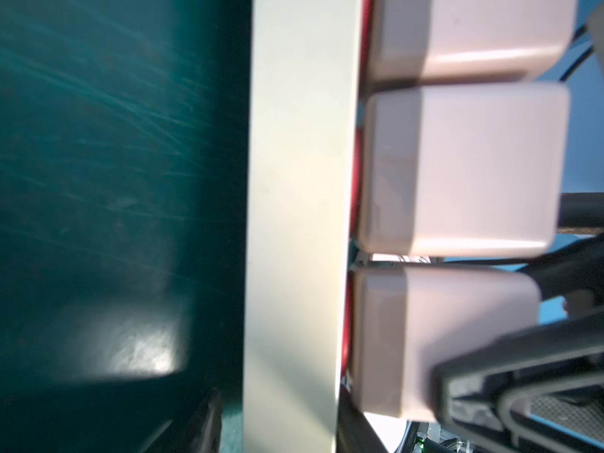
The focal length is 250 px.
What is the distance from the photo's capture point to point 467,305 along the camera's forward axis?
0.248ft

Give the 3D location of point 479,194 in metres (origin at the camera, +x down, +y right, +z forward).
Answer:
(-0.007, 0.043, 0.067)

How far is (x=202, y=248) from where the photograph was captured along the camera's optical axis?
0.08 metres

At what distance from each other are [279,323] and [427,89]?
0.221 feet

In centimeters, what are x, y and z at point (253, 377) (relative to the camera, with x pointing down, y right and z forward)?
(4.2, -1.4, 7.1)

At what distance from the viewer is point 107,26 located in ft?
0.19

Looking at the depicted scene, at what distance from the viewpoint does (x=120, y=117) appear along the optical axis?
62 millimetres

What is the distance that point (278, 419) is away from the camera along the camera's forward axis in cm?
7.1

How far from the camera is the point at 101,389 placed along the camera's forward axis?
5.9 centimetres

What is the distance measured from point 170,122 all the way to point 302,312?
64 mm

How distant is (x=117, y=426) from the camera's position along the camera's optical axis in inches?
2.46

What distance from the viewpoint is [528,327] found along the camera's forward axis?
0.07m

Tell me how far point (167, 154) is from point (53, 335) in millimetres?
51

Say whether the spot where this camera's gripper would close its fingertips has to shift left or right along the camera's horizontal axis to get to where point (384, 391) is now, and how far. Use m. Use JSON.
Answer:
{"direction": "right", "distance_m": 0.034}

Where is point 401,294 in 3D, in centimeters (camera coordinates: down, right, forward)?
(1.9, 2.8, 7.6)

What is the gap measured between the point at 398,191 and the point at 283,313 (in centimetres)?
4.3

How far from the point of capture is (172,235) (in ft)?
0.24

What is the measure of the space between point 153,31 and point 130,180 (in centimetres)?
3.8

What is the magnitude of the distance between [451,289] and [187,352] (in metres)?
0.08

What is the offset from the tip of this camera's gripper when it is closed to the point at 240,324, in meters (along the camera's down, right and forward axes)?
(-0.020, -0.015, 0.007)

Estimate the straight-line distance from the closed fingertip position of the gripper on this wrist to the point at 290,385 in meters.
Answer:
0.03
